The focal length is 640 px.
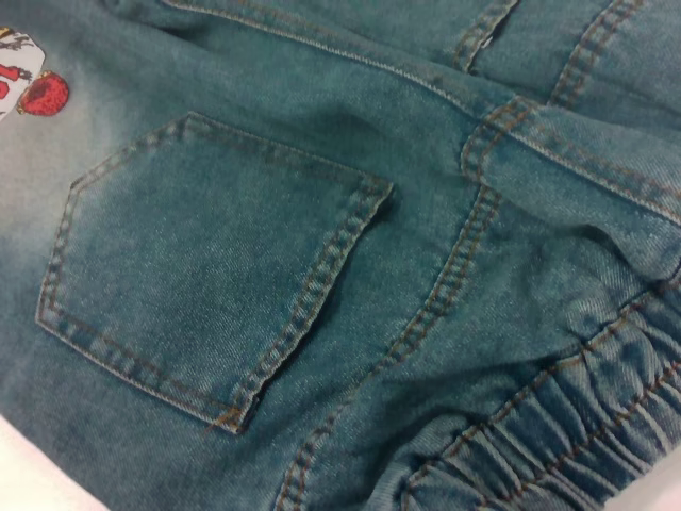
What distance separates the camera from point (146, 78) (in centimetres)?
30.1

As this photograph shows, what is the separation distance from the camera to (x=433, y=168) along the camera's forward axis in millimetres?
243

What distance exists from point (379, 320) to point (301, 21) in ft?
0.460

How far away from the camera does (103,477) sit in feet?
0.780

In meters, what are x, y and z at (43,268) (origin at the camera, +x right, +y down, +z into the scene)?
(-0.130, 0.005, 0.278)

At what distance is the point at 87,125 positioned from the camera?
304 millimetres

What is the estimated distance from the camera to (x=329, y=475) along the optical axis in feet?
0.691

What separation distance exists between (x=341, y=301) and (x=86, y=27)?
0.658 ft

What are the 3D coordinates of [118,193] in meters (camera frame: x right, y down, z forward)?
(-0.099, -0.028, 0.281)

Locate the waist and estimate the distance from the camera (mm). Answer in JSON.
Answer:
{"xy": [553, 437], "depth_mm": 196}

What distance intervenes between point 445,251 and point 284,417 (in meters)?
0.081

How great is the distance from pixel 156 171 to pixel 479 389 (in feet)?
0.539

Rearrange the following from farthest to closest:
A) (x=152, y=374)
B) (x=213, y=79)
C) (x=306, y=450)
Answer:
(x=213, y=79) → (x=152, y=374) → (x=306, y=450)

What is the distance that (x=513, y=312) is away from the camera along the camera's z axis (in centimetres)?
21.2

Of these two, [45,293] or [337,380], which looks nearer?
[337,380]

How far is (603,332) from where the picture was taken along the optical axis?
0.665 feet

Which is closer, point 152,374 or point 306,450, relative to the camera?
point 306,450

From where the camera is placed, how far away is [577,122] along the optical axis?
0.739 feet

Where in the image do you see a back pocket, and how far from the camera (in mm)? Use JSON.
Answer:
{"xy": [202, 266], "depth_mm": 257}
